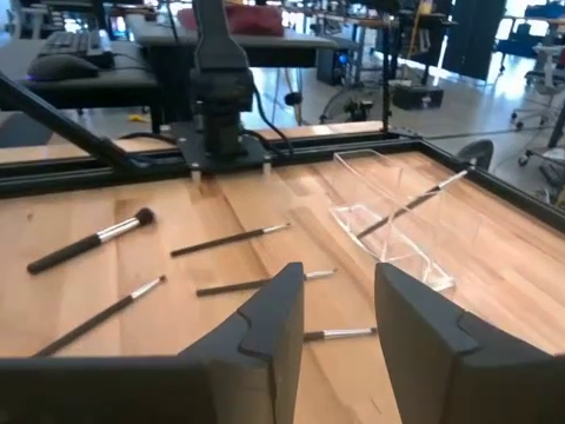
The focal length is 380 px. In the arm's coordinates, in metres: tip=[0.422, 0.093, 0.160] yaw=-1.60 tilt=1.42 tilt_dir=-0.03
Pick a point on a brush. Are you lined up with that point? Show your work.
Brush: at (339, 333)
Going straight down, the gripper lands: below the picture
Gap right in the picture ~ 0.025 m
Gap up in the picture ~ 0.142 m
Picture right, in the arm's axes = (cos(yaw), sin(yaw)) = (cos(-1.60), sin(-1.60)) = (-0.029, -1.000)
Picture up, in the arm's axes = (-sin(yaw), cos(yaw)) = (1.000, -0.029)
Move = gap right * picture right + gap up * picture up = 0.025 * (-0.029, -1.000) + 0.142 * (1.000, -0.029) = (0.141, -0.029) m
Goal = tip + move = (0.422, 0.093) + (0.141, -0.029) = (0.563, 0.064) m
Length of the move = sqrt(0.141**2 + (-0.029)**2) = 0.144 m
Lined up (within 0.02 m)? 0.144 >= 0.02, so no
